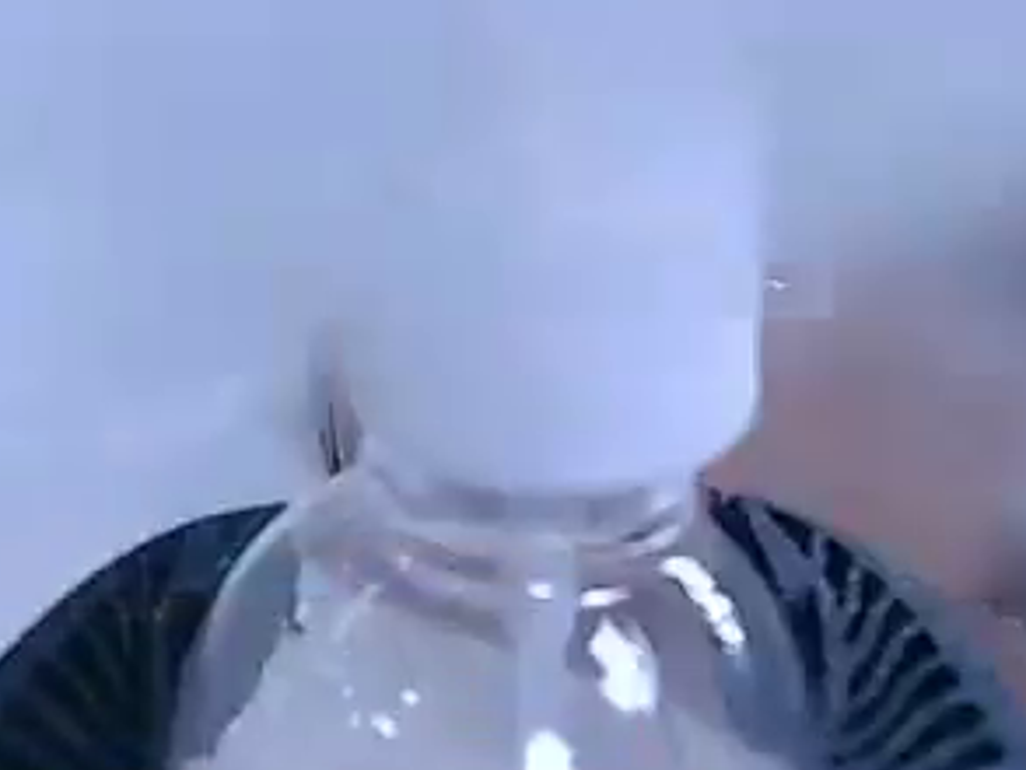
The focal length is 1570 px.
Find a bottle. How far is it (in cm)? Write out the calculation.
Pixel: (491, 715)
Endpoints: (190, 675), (800, 675)
Span in pixels = 800 - 190 = 610 px
Physical span ≈ 4.2 cm
Distance from the camera = focal length * physical span / span in pixels = 1570 * 4.2 / 610 = 10.8 cm
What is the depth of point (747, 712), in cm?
11.0
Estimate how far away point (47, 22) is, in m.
0.507
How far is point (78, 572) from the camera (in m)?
0.314
